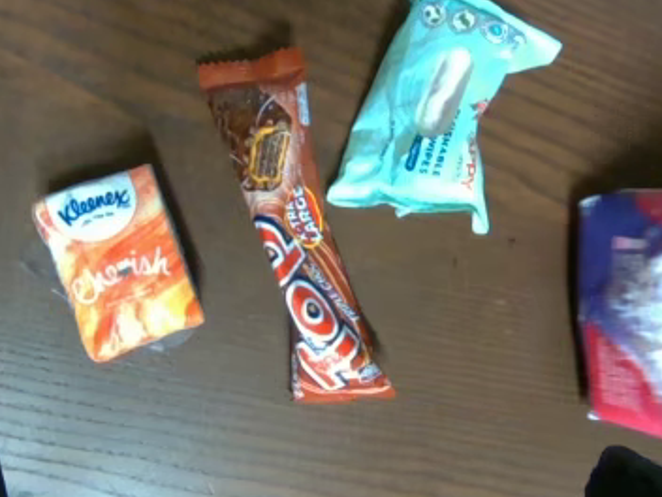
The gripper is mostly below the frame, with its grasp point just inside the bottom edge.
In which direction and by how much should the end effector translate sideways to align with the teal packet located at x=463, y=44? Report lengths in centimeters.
I'd say 7.8 cm to the right.
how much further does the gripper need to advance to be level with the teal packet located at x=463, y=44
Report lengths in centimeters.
Roughly 22.8 cm.
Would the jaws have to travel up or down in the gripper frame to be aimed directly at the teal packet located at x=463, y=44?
The gripper should go up.
